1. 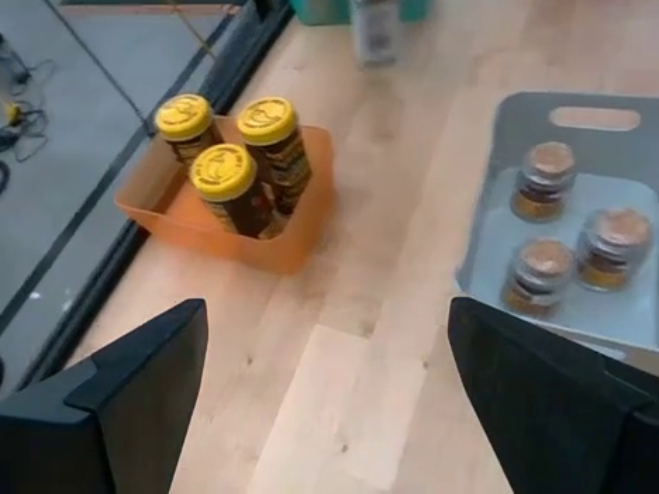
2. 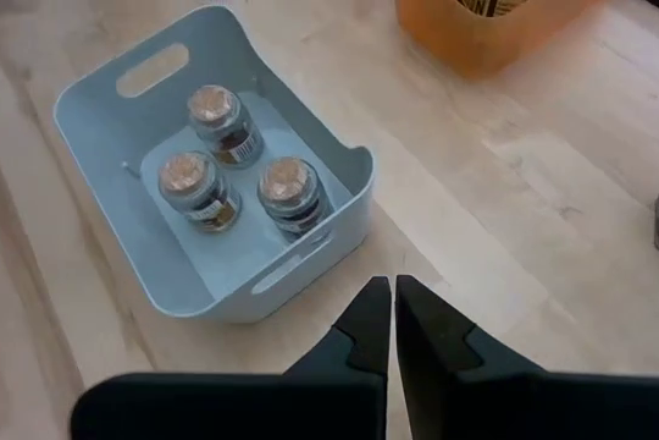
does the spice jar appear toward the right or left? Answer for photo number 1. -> Right
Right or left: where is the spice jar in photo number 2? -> Left
